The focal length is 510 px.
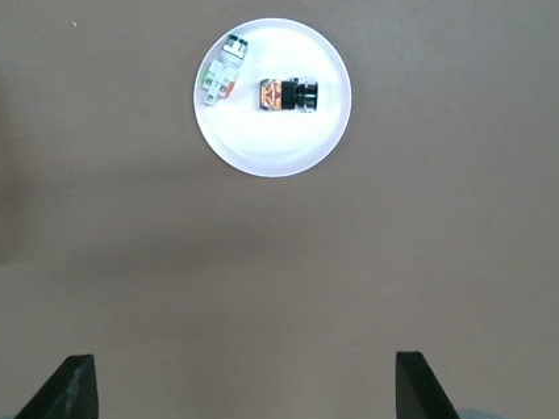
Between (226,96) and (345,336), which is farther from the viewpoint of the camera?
(345,336)

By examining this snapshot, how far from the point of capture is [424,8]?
0.58m

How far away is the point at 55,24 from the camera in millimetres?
590

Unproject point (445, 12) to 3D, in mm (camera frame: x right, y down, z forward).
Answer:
(193, -230, 579)

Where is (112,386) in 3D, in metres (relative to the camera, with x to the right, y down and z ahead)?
(-0.225, 0.238, 0.697)

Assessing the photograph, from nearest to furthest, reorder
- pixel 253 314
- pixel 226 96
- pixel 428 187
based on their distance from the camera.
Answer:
pixel 226 96 < pixel 428 187 < pixel 253 314

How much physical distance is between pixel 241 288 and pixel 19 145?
1.085ft

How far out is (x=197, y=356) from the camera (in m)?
0.68

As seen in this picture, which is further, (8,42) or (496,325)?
(496,325)

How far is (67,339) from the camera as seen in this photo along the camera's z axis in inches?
26.85

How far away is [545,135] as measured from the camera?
2.000ft

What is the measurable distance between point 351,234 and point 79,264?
1.149 ft

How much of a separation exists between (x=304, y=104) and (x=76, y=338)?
0.43 m

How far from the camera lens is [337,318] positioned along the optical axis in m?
0.67

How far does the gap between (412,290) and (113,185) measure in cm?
40.0

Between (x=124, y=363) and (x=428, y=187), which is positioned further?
(x=124, y=363)

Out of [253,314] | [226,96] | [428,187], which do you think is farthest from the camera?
[253,314]

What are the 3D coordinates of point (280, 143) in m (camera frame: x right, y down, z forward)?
(0.001, -0.080, 0.616)

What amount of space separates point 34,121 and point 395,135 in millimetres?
442

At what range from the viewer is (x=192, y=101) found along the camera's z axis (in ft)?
2.00

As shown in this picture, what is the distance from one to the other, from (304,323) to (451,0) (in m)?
0.44

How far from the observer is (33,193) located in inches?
25.13

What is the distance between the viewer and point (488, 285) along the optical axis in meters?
0.65
